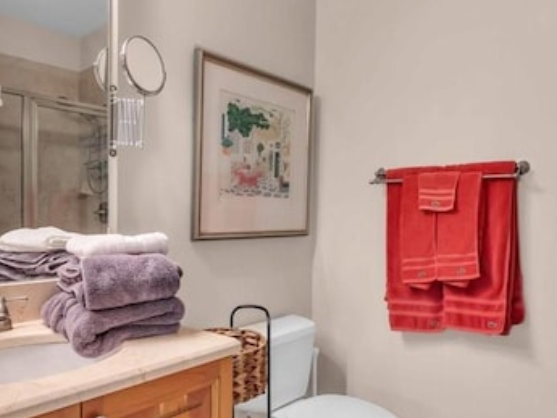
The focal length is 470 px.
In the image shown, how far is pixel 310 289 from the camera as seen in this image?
239 cm

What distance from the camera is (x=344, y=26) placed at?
230 centimetres

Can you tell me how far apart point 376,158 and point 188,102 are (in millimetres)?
912

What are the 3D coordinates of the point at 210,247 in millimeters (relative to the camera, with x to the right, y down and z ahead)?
(-272, 156, 1891)

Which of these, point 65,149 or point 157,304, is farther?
point 65,149

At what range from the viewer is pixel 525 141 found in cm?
180

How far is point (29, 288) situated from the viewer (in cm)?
130

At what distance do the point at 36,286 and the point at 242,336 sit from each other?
601 millimetres

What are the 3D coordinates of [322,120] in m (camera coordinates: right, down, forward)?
(0.22, -0.45, 2.37)

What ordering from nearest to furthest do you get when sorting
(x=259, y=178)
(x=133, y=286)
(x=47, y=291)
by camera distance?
(x=133, y=286), (x=47, y=291), (x=259, y=178)

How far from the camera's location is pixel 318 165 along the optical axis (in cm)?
239

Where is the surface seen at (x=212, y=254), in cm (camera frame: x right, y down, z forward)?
(-27, 18, 190)

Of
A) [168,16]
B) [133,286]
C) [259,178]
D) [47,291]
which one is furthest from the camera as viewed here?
[259,178]

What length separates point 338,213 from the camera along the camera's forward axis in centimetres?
232

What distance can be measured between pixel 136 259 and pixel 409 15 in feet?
5.40

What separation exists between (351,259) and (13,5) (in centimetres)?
166

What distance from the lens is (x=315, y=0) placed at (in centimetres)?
239

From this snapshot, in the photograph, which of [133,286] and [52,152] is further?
[52,152]

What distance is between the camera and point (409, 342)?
2088 millimetres

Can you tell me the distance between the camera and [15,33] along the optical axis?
1341mm

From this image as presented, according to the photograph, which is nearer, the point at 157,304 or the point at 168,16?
the point at 157,304

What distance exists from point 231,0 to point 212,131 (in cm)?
57

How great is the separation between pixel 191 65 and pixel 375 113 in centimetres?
89
